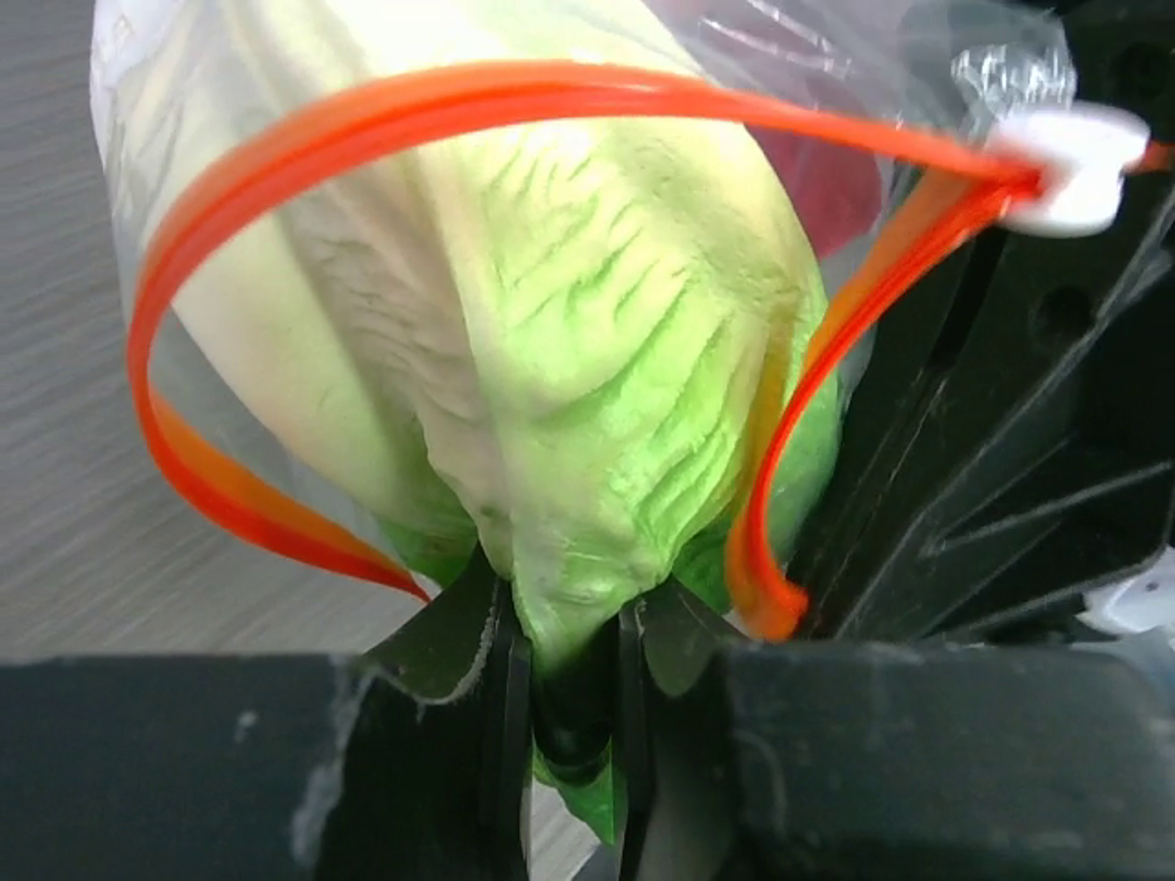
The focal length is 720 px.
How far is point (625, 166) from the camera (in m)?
0.083
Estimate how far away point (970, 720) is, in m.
0.032
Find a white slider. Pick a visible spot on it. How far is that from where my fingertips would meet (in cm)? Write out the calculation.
Where the fingertips would meet: at (573, 533), depth ≈ 14.9 cm
White slider: at (1087, 145), depth ≈ 9.4 cm
Ahead = object depth - fingertip depth = 9.4 - 14.9 = -5.5 cm
Right of the fingertips ≈ 6.9 cm
Down from the fingertips ≈ -5.7 cm
Distance = √(ahead² + right² + down²) = √((-5.5)² + 6.9² + (-5.7)²) = 10.5 cm
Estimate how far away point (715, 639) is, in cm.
8.4
